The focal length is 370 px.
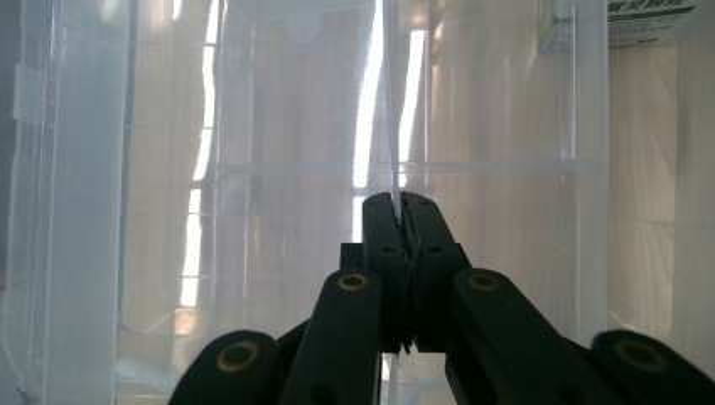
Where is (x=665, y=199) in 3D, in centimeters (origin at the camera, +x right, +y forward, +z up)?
(20.8, 24.4, 0.1)

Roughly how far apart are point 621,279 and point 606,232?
35 millimetres

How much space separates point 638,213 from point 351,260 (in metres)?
0.25

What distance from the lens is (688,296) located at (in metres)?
0.24

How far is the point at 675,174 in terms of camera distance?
24.2cm

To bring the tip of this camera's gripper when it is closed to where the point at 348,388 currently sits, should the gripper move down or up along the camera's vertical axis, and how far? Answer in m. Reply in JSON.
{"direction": "down", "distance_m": 0.019}

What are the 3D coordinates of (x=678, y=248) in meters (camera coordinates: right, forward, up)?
(0.214, 0.241, -0.032)

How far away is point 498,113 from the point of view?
26.9 cm

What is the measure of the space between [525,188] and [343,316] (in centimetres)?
23.8

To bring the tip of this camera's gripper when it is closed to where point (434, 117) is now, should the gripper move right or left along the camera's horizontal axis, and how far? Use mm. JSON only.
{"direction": "right", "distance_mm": 49}

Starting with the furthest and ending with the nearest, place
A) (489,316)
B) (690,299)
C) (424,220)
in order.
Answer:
(690,299), (424,220), (489,316)

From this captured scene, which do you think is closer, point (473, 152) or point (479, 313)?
point (479, 313)

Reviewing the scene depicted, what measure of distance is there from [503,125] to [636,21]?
9.4 centimetres

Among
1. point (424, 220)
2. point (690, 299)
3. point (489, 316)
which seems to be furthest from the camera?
point (690, 299)

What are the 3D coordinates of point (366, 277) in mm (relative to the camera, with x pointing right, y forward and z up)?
(2, 76, -16)

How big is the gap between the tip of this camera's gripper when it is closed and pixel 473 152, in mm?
184

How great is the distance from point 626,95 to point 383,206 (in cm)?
23.3

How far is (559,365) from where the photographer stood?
0.171 feet

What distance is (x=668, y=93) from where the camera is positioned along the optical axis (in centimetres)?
24.4

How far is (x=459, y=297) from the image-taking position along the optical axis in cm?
7.0

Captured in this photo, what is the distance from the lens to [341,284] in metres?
0.07

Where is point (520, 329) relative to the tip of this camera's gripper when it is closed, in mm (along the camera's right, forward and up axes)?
(16, -53, -14)

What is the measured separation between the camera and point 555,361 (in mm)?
53

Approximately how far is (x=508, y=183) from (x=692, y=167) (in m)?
0.11

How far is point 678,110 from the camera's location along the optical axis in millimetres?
242

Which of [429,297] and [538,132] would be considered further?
[538,132]
